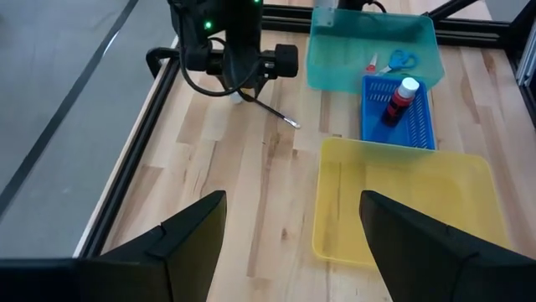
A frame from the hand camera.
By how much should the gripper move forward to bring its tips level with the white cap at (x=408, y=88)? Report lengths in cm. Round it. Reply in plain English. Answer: Measured along the approach axis, the fingertips are short of the white cap at (x=408, y=88) by 35 centimetres.
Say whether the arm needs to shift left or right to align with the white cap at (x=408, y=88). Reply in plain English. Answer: From the hand's current position, the white cap at (x=408, y=88) is to the right.
